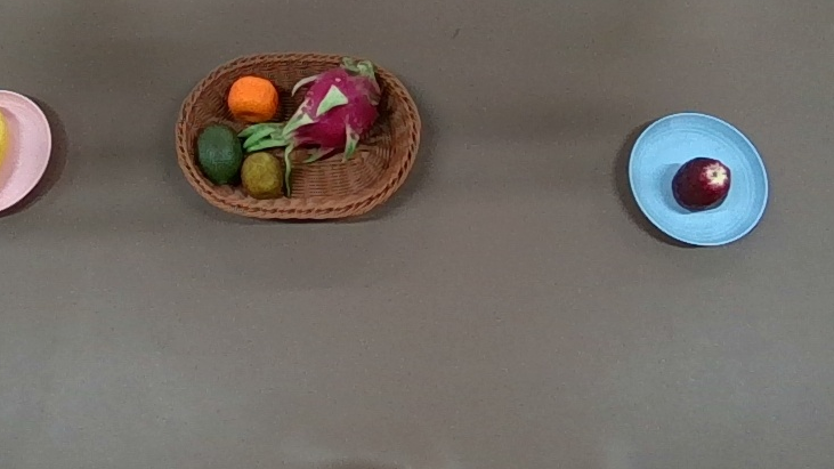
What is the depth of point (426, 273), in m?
1.062
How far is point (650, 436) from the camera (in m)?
0.982
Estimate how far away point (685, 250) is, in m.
1.064
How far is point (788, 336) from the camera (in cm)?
102.4
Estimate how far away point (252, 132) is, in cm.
108.5
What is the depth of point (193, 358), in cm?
102.9
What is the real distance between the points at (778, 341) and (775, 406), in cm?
8.5
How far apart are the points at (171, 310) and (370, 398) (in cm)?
30.0
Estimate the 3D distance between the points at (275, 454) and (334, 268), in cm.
25.4
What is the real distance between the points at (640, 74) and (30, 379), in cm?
98.6
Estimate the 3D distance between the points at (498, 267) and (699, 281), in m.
0.281
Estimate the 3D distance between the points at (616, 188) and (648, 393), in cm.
28.2
